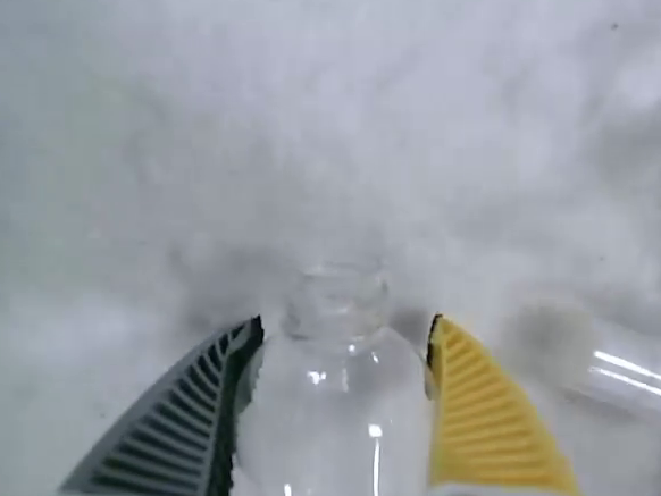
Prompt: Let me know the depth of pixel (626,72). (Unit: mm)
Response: I'd say 110 millimeters.

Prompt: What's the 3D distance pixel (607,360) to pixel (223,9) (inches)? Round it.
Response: The distance is about 5 inches.

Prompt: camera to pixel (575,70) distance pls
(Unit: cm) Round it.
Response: The camera is 11 centimeters from pixel (575,70).

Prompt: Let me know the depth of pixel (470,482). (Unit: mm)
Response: Pixel (470,482) sits about 86 millimeters away.

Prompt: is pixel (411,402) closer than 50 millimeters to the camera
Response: no

